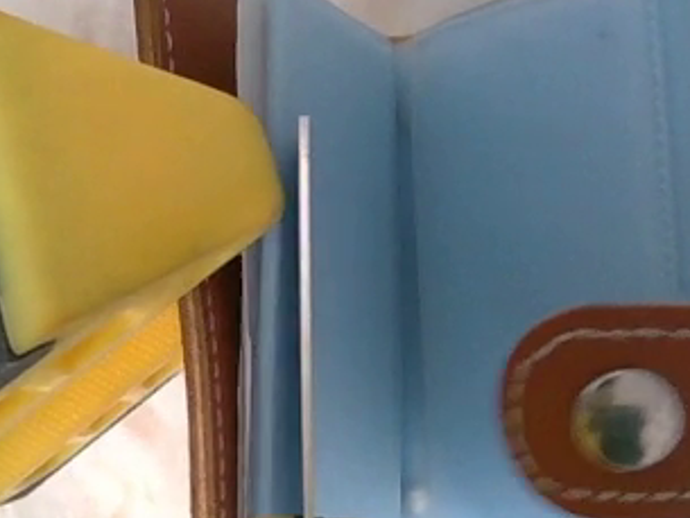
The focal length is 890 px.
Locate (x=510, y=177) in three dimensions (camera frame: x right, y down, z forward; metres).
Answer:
(0.023, -0.012, 0.128)

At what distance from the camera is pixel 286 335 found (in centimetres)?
10.8

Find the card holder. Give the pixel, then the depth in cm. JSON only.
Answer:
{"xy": [559, 202], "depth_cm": 12.4}

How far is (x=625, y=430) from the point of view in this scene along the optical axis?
9.8cm

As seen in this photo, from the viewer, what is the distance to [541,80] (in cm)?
12.5

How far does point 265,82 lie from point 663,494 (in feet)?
0.219

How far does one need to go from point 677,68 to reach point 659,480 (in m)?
0.053

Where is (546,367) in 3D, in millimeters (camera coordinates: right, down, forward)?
(22, 12, 98)

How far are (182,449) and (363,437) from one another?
12.8 cm

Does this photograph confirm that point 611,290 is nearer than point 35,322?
No

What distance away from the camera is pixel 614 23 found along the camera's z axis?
11.9 cm

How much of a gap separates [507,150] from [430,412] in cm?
4.1

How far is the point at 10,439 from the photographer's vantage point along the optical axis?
0.433 ft

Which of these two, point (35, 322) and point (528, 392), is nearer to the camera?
point (35, 322)

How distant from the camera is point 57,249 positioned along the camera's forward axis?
80 millimetres

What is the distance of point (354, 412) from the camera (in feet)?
0.396

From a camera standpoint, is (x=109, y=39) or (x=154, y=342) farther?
(x=109, y=39)

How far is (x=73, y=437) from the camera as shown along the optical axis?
139mm
